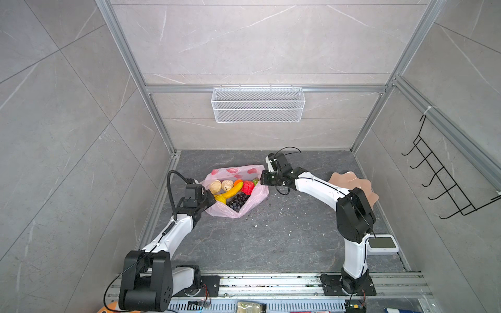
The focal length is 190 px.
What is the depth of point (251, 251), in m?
0.84
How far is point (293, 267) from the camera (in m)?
0.80
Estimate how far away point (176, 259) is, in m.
0.82
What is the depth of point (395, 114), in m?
0.93
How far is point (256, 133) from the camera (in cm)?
117.2
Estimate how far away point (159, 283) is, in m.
0.41
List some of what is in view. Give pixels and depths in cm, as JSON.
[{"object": "white wire mesh basket", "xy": [238, 109], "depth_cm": 95.2}]
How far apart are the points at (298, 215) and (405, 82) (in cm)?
77.7
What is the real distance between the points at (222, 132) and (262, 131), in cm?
24.5
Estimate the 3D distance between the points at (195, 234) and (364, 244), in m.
0.69
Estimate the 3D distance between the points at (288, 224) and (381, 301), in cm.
44.2
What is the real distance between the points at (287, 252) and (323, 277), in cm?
16.7
